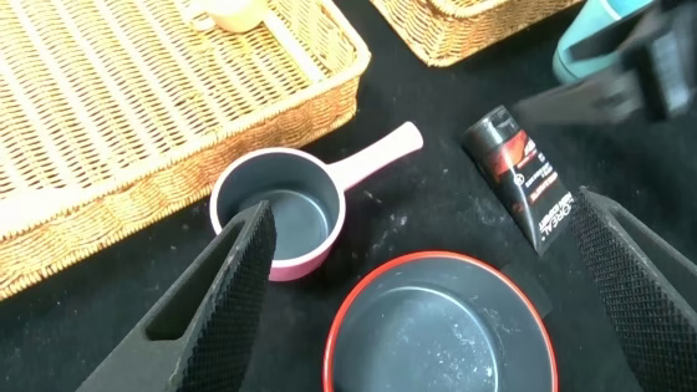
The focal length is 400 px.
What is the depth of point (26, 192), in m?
0.28
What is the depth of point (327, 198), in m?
0.30
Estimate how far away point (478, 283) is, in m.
0.29
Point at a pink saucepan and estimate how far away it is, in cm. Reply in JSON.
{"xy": [280, 176], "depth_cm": 31.0}
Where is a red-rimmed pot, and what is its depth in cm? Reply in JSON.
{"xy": [441, 361], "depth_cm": 30.5}
